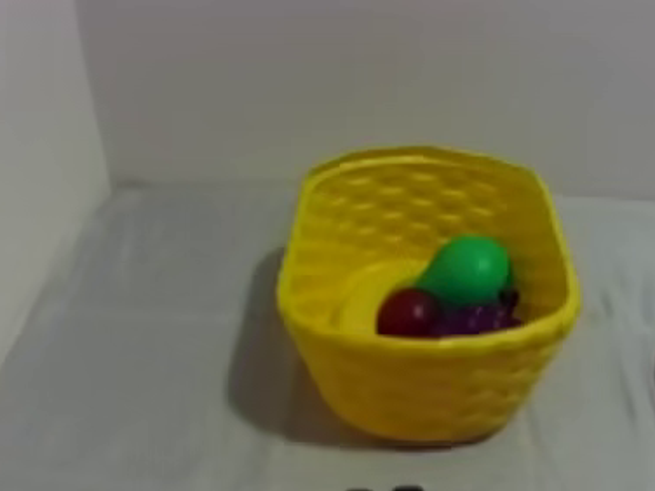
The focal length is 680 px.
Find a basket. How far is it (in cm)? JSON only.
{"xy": [427, 375], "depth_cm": 38.7}
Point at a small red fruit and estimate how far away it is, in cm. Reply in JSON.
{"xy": [406, 314], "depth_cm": 48.4}
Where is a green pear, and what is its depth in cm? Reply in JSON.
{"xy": [465, 270], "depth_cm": 49.7}
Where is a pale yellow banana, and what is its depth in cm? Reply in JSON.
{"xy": [366, 296], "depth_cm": 55.0}
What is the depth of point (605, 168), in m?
0.676
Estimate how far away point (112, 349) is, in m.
0.533
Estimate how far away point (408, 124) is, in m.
0.673
